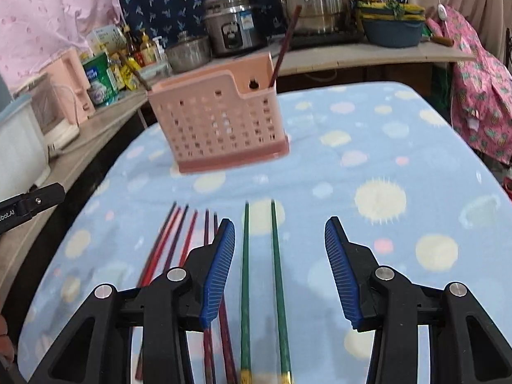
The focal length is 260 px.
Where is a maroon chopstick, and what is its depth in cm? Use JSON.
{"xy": [228, 357], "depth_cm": 16.5}
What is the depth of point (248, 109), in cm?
34.1
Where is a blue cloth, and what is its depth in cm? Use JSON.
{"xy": [372, 158], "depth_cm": 33.8}
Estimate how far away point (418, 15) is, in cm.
63.3
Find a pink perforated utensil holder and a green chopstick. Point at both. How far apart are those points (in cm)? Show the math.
Pink perforated utensil holder: pixel (219, 117), depth: about 34.3 cm
Green chopstick: pixel (286, 366), depth: about 15.2 cm
Difference in the image plane: about 23.8 cm
Depth difference = 34.3 - 15.2 = 19.1 cm
Distance = sqrt(difference in the image plane^2 + depth difference^2) = sqrt(23.8^2 + 19.1^2) = 30.5 cm
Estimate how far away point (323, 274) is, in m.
0.219
